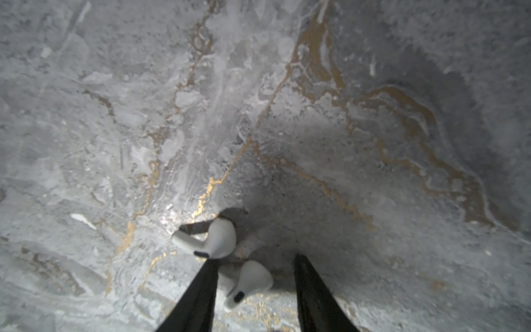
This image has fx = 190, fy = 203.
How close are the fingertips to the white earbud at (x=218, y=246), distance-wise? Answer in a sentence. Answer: Measured from the fingertips, the white earbud at (x=218, y=246) is 0.023 meters away.
